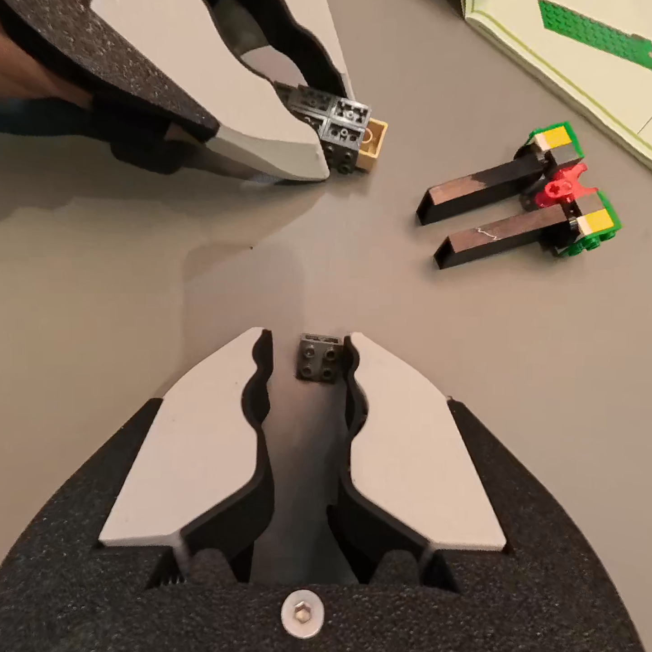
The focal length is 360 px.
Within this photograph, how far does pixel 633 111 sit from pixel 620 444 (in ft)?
0.529

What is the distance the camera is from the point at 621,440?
0.152m

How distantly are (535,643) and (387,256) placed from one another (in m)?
0.138

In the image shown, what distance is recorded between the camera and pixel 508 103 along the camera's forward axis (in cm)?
19.4

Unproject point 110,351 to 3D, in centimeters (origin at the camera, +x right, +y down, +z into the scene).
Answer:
(-8.5, 1.1, 13.8)

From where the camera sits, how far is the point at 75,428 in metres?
0.128

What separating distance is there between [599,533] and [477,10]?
0.813 feet

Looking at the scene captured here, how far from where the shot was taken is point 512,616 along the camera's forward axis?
50 millimetres

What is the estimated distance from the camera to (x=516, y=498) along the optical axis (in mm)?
68

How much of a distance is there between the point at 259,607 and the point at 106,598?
0.024m

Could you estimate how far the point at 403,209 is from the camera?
0.171 metres

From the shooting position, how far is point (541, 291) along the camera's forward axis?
0.550ft

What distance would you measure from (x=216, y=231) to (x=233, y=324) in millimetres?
42

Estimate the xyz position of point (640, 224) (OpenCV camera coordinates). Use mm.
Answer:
(144, -45, 183)

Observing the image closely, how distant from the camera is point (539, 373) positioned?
0.513ft

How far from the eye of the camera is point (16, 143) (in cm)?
15.8

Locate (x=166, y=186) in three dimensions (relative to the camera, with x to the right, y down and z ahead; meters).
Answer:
(-0.070, -0.059, 0.161)
